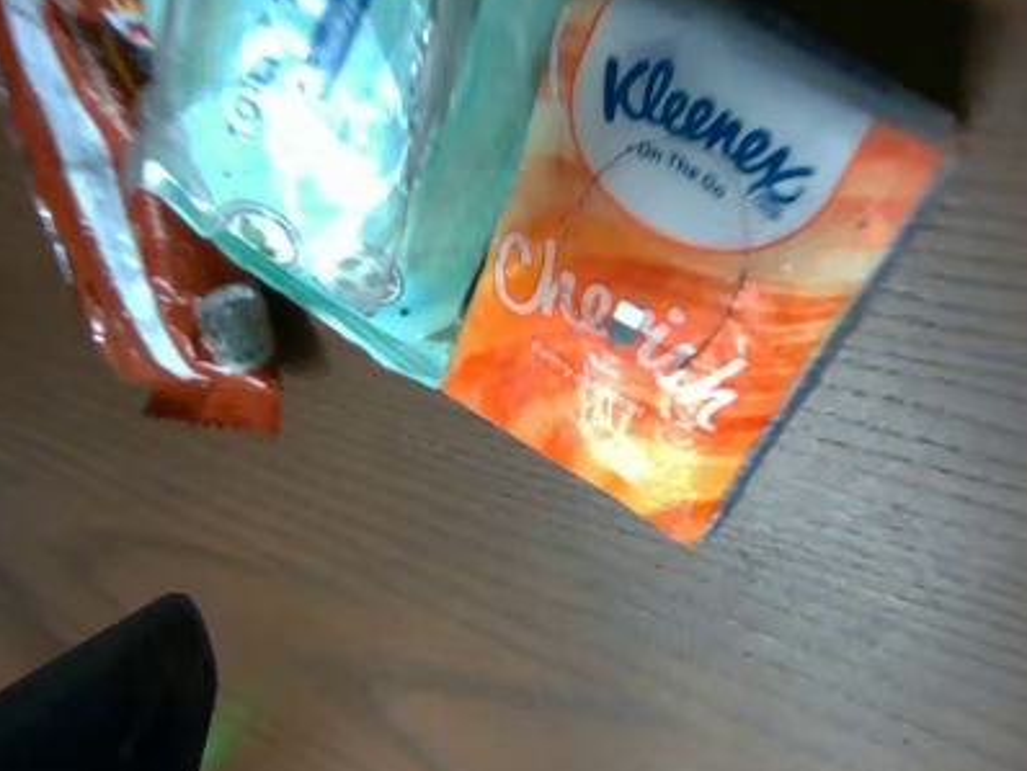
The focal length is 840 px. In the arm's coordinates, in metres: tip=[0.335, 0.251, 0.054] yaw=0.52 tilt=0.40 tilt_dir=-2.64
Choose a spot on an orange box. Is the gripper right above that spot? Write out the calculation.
Orange box: pixel (726, 179)
Going straight down, the gripper lands at: (701, 484)
Gap right in the image: about 0.001 m
Gap up in the image: about 0.047 m
Image right, in the arm's axes = (cos(yaw), sin(yaw)) = (cos(0.52), sin(0.52)) = (0.868, 0.497)
Image up, in the arm's axes = (-sin(yaw), cos(yaw)) = (-0.497, 0.868)
Move = gap right * image right + gap up * image up = 0.001 * (0.868, 0.497) + 0.047 * (-0.497, 0.868) = (-0.022, 0.041) m
Target = tip + move = (0.335, 0.251) + (-0.022, 0.041) = (0.313, 0.292) m
Length of the move = sqrt((-0.022)^2 + 0.041^2) = 0.047 m
Lined up (within 0.02 m)? 0.047 >= 0.02, so no
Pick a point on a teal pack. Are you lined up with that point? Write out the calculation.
Teal pack: pixel (365, 6)
Going straight down, the gripper lands at: (701, 484)
Gap right in the image: about -0.042 m
Gap up in the image: about 0.066 m
Image right, in the arm's axes = (cos(yaw), sin(yaw)) = (cos(0.52), sin(0.52)) = (0.868, 0.497)
Image up, in the arm's axes = (-sin(yaw), cos(yaw)) = (-0.497, 0.868)
Move = gap right * image right + gap up * image up = -0.042 * (0.868, 0.497) + 0.066 * (-0.497, 0.868) = (-0.069, 0.036) m
Target = tip + move = (0.335, 0.251) + (-0.069, 0.036) = (0.266, 0.287) m
Length of the move = sqrt((-0.069)^2 + 0.036^2) = 0.078 m
Lined up (within 0.02 m)? 0.078 >= 0.02, so no
